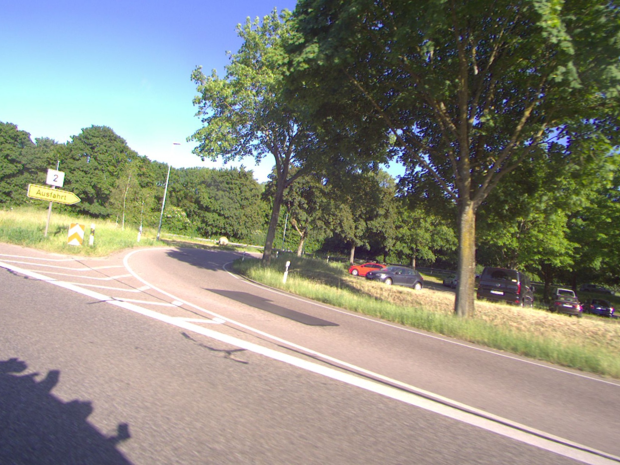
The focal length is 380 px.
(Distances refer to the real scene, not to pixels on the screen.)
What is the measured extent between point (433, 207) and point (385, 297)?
464 centimetres

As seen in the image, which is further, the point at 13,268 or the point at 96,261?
the point at 96,261

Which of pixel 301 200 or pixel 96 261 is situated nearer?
pixel 96 261

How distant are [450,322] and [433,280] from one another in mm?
44960

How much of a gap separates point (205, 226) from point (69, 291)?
6779cm

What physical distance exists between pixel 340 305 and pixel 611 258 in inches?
1051

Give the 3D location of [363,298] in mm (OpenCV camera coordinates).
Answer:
(2099, 2496, 14916)

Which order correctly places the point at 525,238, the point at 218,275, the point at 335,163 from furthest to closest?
the point at 525,238 → the point at 335,163 → the point at 218,275

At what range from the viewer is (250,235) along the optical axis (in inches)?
3051

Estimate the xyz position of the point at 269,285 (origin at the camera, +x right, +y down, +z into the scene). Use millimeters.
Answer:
(-1770, 2188, 16504)

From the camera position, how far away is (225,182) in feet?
242

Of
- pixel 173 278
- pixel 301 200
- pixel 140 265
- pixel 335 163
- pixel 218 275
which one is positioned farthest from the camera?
pixel 301 200

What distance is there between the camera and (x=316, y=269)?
2209cm

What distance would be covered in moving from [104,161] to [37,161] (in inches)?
439

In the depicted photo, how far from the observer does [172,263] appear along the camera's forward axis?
1876 cm

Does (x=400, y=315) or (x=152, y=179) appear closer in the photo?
(x=400, y=315)

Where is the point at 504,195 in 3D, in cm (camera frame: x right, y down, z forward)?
(763, -137, 1511)

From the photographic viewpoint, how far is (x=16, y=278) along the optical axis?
26.6 ft

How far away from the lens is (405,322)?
34.7ft

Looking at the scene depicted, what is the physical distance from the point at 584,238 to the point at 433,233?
2366cm

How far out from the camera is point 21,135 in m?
65.4

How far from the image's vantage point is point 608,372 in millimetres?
7411

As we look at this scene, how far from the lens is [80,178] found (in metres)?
63.0
